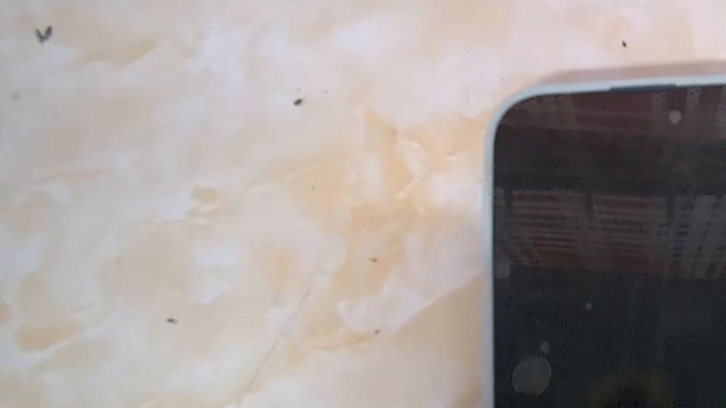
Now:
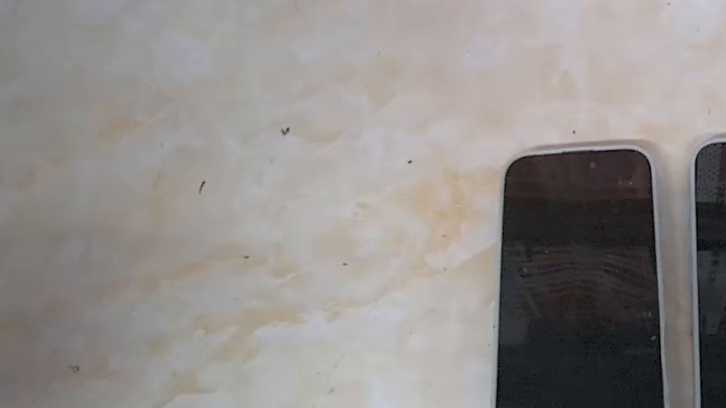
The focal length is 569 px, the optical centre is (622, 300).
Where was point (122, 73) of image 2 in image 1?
out of view
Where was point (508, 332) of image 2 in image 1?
out of view
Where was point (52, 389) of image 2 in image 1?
out of view
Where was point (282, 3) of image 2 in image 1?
out of view
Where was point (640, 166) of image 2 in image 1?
out of view
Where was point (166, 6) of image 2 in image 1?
out of view
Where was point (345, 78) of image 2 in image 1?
out of view
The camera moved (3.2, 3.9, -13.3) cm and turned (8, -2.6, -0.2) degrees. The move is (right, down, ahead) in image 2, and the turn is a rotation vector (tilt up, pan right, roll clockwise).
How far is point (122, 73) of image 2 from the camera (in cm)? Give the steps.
In image 1: out of view, so can't triangulate
Depth by eye: about 31.4 cm
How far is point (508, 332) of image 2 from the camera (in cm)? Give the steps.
In image 1: out of view, so can't triangulate
Depth by eye: about 24.4 cm
